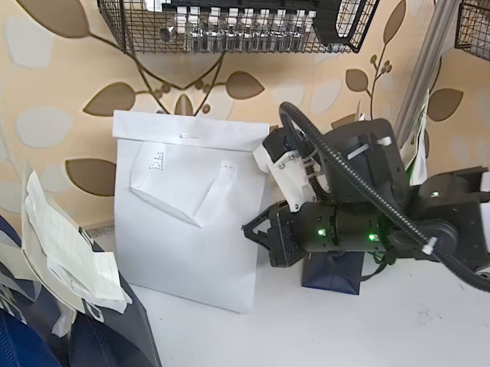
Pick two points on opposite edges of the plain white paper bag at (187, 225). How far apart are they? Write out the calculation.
Real size: about 26.1 cm
Endpoints: (182, 297), (196, 117)
Size in the image = sqrt((196 - 182)^2 + (297 - 117)^2) = 181 px
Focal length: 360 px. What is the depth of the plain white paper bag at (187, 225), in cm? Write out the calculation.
Depth = focal length * real size / size in the image = 360 * 26.1 / 181 = 51.9 cm
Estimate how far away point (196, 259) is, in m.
0.572
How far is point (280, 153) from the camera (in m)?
0.442
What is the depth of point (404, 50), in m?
0.833
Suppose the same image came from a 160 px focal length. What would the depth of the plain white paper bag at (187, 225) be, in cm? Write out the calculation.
Depth = focal length * real size / size in the image = 160 * 26.1 / 181 = 23.1 cm
